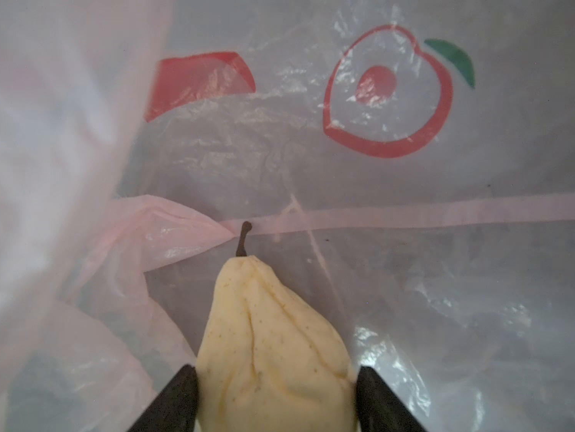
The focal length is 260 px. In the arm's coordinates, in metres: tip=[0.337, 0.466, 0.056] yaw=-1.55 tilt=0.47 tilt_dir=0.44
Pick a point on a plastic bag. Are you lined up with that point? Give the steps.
Plastic bag: pixel (465, 287)
Going straight down, the gripper lands at: (283, 377)
Offset right in the picture ≈ 0.077 m
Offset up in the picture ≈ 0.026 m
Picture right, in the arm's axes = (cos(yaw), sin(yaw)) = (cos(-1.55), sin(-1.55)) = (0.021, -1.000)
Picture up, in the arm's axes = (-sin(yaw), cos(yaw)) = (1.000, 0.021)
Move = offset right × picture right + offset up × picture up = 0.077 × (0.021, -1.000) + 0.026 × (1.000, 0.021) = (0.028, -0.076) m
Target = tip + move = (0.337, 0.466) + (0.028, -0.076) = (0.365, 0.390) m
Distance to move = √(0.028² + (-0.076)²) = 0.081 m
Lined up (within 0.02 m)? 0.081 ≥ 0.02, so no
